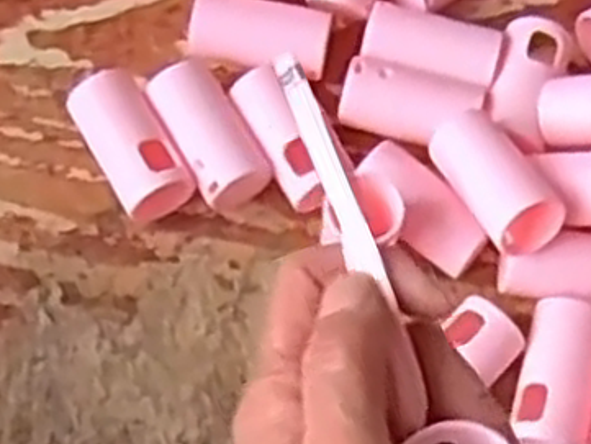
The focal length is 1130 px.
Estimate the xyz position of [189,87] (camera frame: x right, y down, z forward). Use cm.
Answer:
(-4.6, -5.8, 49.6)

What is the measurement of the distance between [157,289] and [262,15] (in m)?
0.134

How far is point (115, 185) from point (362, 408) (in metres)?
0.248

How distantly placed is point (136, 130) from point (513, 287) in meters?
0.173

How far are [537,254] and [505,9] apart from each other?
146mm

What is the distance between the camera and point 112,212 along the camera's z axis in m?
0.502

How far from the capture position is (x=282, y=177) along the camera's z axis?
486 millimetres

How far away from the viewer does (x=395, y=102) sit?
498 mm

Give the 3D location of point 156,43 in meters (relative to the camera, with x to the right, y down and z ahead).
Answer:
(-0.065, -0.084, 0.536)

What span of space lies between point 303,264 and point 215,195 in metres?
0.187

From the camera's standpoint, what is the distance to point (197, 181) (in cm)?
48.8

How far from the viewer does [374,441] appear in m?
0.260

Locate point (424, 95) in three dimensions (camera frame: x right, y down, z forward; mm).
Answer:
(57, -56, 498)

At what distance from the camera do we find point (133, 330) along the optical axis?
1.582 feet

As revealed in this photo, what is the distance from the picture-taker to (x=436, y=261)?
482mm

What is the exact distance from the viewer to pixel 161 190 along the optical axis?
0.485m

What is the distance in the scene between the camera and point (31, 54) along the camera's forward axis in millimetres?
531

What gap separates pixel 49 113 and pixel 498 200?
210 mm
